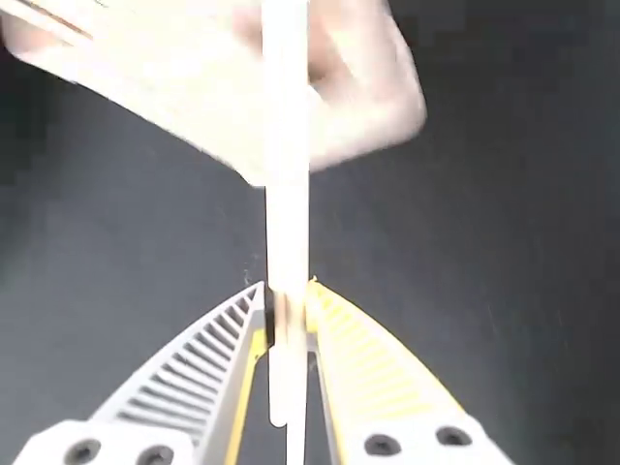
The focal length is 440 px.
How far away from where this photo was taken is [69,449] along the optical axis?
0.224 feet

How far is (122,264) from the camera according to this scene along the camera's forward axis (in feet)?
1.263

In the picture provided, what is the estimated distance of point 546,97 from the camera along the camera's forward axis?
0.869 feet

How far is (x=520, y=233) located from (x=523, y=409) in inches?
3.78

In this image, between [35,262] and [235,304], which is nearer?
[235,304]

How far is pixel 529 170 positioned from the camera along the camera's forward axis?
0.857ft

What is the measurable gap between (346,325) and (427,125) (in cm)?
21.9

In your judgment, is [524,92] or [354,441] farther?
[524,92]

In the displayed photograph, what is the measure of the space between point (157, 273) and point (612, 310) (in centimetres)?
31.3

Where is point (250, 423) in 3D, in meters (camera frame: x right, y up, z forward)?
(-0.033, -0.133, 0.299)

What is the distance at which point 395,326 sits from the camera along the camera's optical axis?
0.274m

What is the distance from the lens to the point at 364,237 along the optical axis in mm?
296

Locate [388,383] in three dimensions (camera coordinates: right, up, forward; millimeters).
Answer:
(18, -32, 89)

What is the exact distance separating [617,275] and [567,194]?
5.0 cm

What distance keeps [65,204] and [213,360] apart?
1.290 feet

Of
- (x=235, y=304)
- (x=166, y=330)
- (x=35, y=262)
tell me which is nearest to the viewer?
(x=235, y=304)

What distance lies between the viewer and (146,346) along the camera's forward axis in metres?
0.353

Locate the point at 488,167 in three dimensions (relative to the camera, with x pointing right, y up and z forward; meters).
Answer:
(0.116, 0.036, 0.271)

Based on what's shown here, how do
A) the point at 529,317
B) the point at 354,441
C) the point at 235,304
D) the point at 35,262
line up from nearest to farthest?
the point at 354,441
the point at 235,304
the point at 529,317
the point at 35,262

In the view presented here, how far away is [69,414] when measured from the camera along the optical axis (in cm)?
36.8

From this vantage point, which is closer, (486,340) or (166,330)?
(486,340)

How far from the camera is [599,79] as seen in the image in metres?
0.254

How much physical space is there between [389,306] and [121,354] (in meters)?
0.225
